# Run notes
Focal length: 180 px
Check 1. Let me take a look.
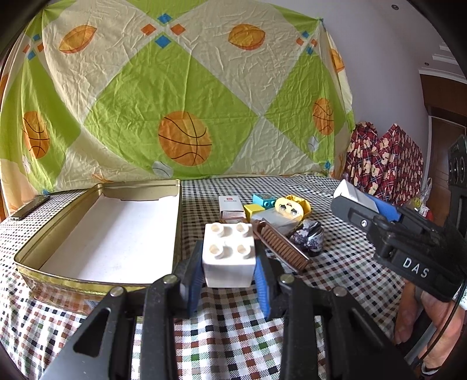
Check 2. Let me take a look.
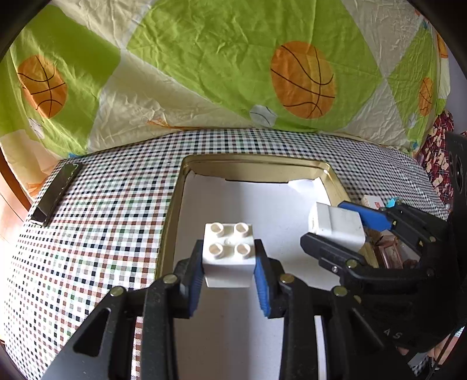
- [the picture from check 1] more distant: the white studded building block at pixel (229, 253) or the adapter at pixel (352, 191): the adapter
